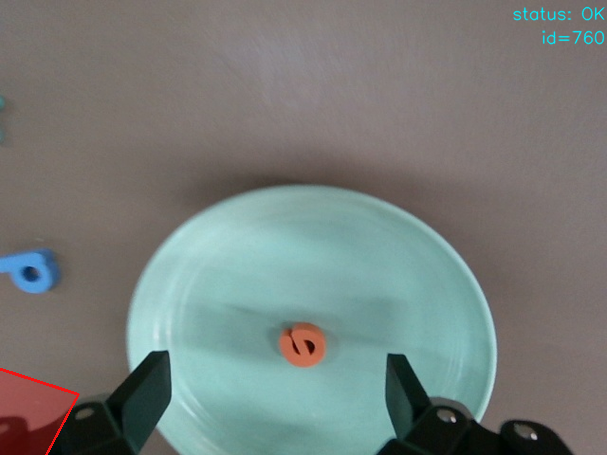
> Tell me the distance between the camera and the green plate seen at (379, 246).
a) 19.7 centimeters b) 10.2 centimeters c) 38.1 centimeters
a
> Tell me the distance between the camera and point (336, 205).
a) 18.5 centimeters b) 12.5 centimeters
a
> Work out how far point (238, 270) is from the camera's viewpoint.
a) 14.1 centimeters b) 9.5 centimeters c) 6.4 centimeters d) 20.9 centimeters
d
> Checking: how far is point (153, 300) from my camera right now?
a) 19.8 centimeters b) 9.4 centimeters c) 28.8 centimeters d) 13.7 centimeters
a
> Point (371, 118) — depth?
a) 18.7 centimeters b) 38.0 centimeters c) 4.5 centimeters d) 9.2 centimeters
a
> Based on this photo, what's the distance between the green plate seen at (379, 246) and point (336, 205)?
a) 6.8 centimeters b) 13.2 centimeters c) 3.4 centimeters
c
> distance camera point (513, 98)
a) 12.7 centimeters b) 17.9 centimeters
b
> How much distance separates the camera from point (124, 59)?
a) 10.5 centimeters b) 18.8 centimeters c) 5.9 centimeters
b
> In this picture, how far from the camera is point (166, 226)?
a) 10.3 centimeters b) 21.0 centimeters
b
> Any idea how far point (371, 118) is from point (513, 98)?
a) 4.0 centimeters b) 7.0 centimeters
b
